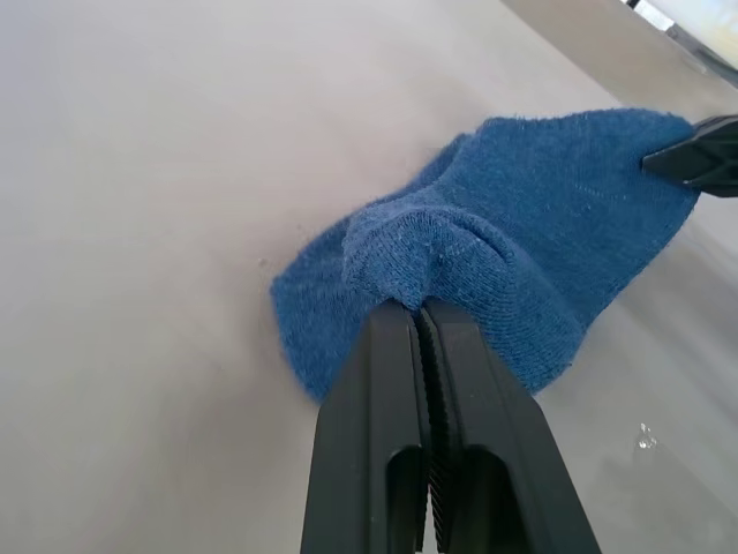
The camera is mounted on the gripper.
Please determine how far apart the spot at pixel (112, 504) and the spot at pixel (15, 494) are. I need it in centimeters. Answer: Around 2 cm
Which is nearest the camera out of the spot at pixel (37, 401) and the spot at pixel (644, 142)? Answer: The spot at pixel (37, 401)
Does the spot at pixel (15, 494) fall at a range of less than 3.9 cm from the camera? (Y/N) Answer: N
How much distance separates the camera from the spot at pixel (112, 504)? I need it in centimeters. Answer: Around 9 cm
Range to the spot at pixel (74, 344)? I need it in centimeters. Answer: Around 11 cm
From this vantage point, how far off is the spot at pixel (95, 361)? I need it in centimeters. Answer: Around 11 cm
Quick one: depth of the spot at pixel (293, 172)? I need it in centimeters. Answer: Around 17 cm
